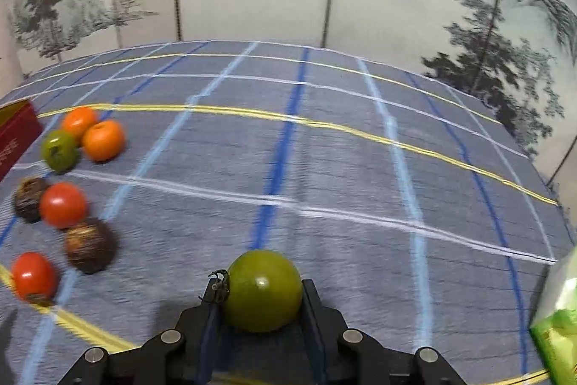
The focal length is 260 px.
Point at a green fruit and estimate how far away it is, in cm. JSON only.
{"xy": [263, 300], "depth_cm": 9.6}
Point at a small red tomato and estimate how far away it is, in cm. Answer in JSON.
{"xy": [62, 202], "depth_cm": 13.3}
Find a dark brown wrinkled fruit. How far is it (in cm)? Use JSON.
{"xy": [91, 245], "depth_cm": 12.1}
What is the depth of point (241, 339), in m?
0.11
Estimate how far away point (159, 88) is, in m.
0.29
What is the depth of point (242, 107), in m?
0.25
